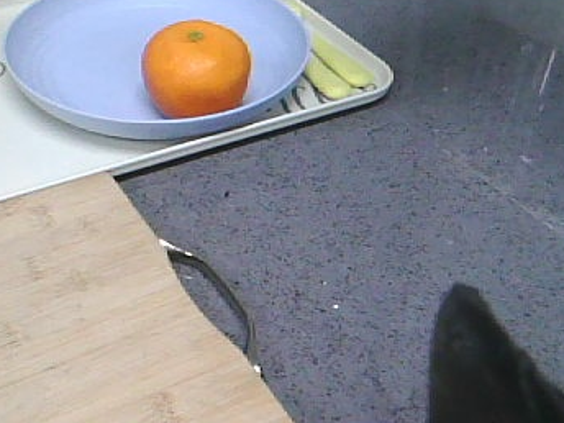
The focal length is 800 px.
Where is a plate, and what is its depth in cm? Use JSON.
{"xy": [76, 45], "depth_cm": 64.8}
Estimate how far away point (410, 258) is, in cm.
46.1
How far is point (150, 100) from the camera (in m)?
0.584
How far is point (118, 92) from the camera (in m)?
0.596
